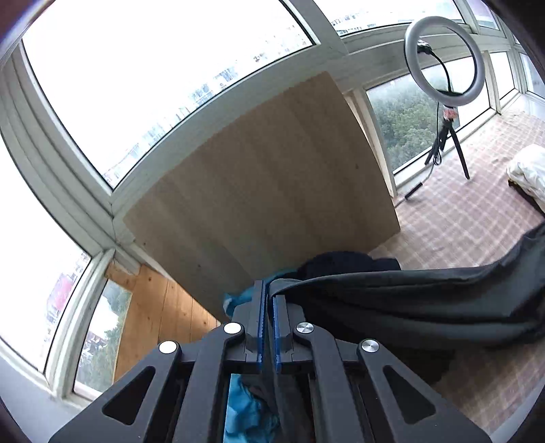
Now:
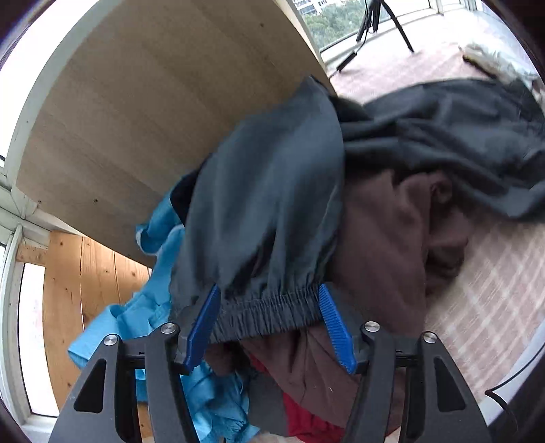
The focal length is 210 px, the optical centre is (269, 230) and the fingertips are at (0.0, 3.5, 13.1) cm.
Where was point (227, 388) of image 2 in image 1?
[265, 422]
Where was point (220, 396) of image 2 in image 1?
[259, 426]
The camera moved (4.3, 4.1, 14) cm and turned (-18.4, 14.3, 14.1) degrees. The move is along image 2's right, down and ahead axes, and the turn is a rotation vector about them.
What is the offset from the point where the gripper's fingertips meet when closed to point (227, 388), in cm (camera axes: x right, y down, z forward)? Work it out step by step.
Match in image 1: (265, 422)
Lens distortion: too large to triangulate
Depth by eye ≈ 21.2 cm
Right of the camera ≈ -5.5 cm
Down from the camera ≈ 20.5 cm
From the fingertips = (right, down, depth) - fingertips = (-5.5, 20.5, 21.2) - (0.0, 3.5, 13.1) = (-5.5, 17.0, 8.1) cm
Between the fingers? no
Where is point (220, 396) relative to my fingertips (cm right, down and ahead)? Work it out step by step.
Match in image 1: (259, 426)
Lens distortion: too large to triangulate
Depth by eye ≈ 20.0 cm
Right of the camera ≈ -6.3 cm
Down from the camera ≈ 21.2 cm
From the fingertips = (right, down, depth) - fingertips = (-6.3, 21.2, 20.0) - (0.0, 3.5, 13.1) = (-6.3, 17.7, 6.9) cm
Between the fingers? no
